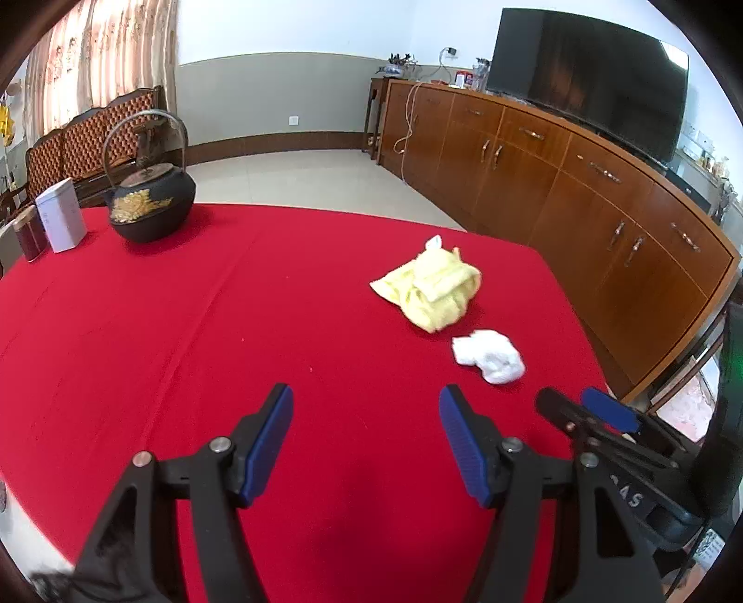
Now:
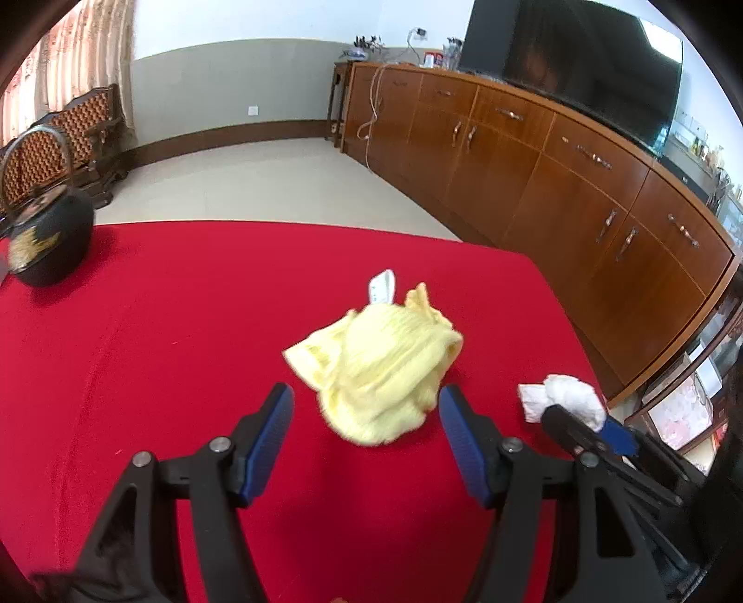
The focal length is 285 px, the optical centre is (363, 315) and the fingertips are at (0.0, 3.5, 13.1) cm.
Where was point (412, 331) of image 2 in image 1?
[452, 263]
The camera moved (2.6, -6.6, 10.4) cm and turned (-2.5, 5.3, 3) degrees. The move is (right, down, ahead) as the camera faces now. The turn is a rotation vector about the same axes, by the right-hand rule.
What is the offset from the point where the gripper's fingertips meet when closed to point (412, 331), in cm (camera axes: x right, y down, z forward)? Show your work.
Match in image 1: (452, 263)
Lens distortion: small
With the camera's turn undone = (452, 263) rotated by (2.5, -5.3, -3) degrees = (421, 248)
Shift in y = 248 - 331 = -83 px
Pixels from centre = 248 - 315 = -67 px
Depth = (focal length * move down - pixels from centre * move ahead) / shift = (285 * (-6.6) - (-67) * 10.4) / (-83) = (-1881 - (-696.8)) / (-83) = -1184.2 / (-83) = 14.3 cm
Right of the camera = (x - centre x) * depth / focal length = (412 - 363) * 14.3 / 285 = 2.5 cm
Down from the camera = (y - centre y) * depth / focal length = (331 - 315) * 14.3 / 285 = 0.8 cm
Offset = (right, down, depth) - fingertips = (2.5, 0.8, 14.3) - (0.0, 3.5, 13.1) = (2.5, -2.7, 1.2) cm
Between the fingers? no
